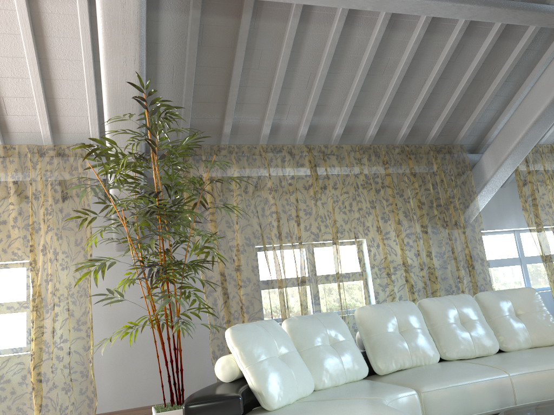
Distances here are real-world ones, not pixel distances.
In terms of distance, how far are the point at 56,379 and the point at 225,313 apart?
5.22 meters

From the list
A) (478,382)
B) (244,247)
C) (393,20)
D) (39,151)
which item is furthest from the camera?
(39,151)

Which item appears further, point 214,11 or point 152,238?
point 214,11

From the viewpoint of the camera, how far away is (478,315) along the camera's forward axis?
10.6ft

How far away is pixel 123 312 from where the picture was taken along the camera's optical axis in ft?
16.9

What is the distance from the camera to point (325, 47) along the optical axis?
4.50 meters

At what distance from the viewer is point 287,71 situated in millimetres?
4627

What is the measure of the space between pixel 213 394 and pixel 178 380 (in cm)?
137

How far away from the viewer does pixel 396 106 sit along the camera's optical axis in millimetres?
5332

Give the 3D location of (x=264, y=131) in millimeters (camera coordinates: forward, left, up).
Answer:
(5091, 129, 807)

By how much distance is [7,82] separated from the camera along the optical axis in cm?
407

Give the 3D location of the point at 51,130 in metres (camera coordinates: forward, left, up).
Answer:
(4.54, 2.13, 0.73)

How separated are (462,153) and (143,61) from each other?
906 centimetres

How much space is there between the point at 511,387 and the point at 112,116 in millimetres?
3364

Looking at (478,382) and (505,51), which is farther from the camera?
(505,51)

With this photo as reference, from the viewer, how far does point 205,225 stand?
1100cm

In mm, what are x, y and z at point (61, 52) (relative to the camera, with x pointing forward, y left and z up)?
(3963, 1781, 1285)

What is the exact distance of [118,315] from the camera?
514 cm

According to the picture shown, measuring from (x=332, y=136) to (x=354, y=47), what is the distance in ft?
3.67

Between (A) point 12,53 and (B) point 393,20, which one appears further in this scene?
(B) point 393,20

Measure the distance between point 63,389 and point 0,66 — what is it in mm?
8195

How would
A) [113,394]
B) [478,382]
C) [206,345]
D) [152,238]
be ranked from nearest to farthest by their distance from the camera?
[478,382]
[152,238]
[113,394]
[206,345]

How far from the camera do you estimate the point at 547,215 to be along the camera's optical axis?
11.3m
